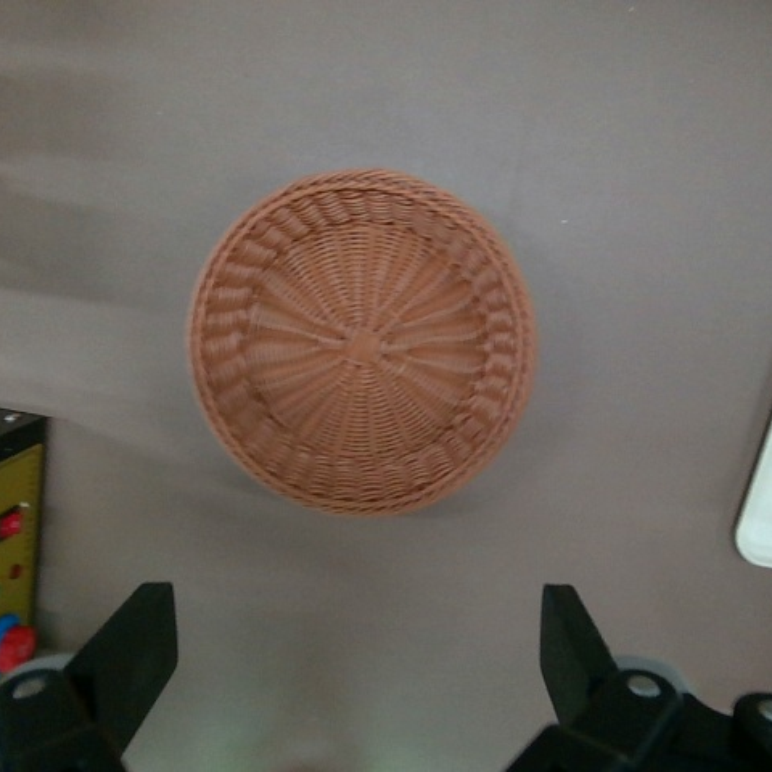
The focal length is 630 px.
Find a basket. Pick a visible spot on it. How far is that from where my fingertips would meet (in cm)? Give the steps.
Where the fingertips would meet: at (363, 594), depth: about 16.3 cm
Basket: at (361, 333), depth: about 56.5 cm
Forward = object depth - fingertip depth = 56.5 - 16.3 = 40.2 cm
Right of the fingertips: about -3.2 cm
Down from the fingertips: about -10.7 cm
Total distance = sqrt(forward^2 + right^2 + down^2) = sqrt(40.2^2 + (-3.2)^2 + (-10.7)^2) = 41.7 cm
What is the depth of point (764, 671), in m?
0.651
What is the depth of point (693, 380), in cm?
58.9
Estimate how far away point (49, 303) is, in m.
0.568
